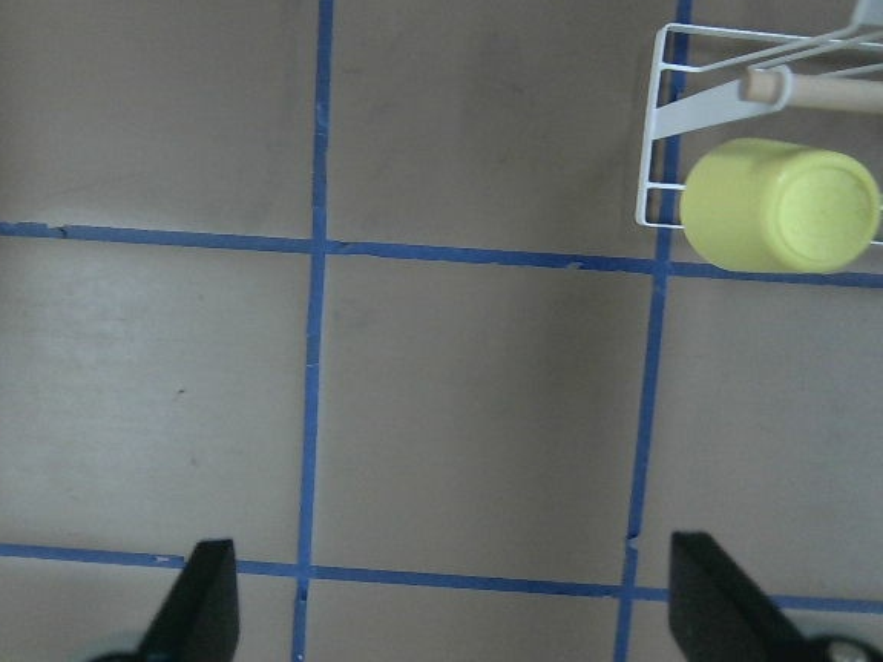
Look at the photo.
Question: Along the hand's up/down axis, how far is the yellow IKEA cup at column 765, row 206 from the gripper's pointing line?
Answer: You need 7.9 centimeters up.

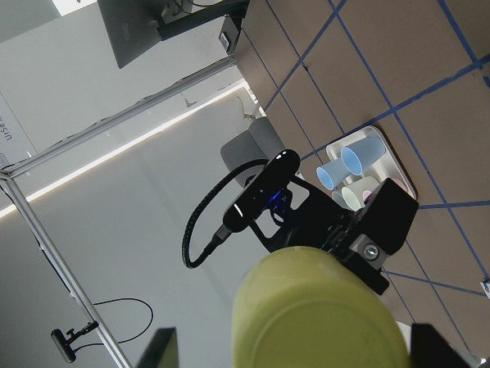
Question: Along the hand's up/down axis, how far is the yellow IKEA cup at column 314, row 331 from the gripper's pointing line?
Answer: You need 0.9 centimeters up.

